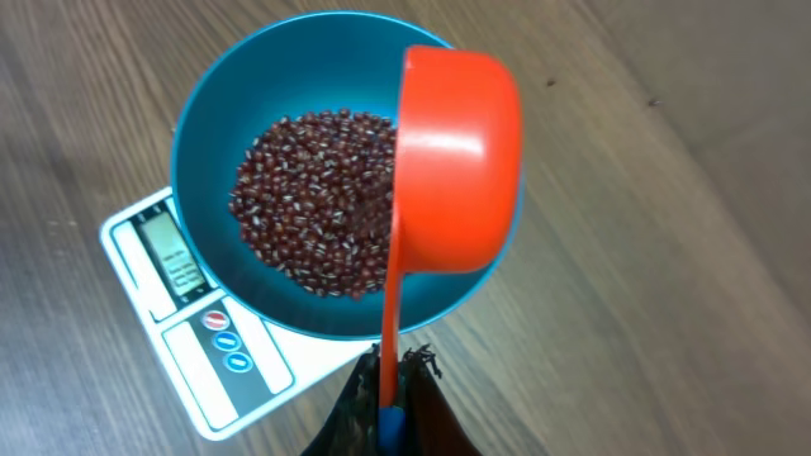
(1) Which direction and how far sideways to align the fingertips with the white scale near (241, 362)?
Solution: Just about 9.6 cm left.
(2) how far left or right do the fingers have to go to be in line with the blue bowl near (319, 62)
Solution: Roughly 4.8 cm left for the blue bowl near (319, 62).
(3) Should the end effector go left or right so it's aligned with the orange scoop near (458, 156)?
Solution: Hmm, right.
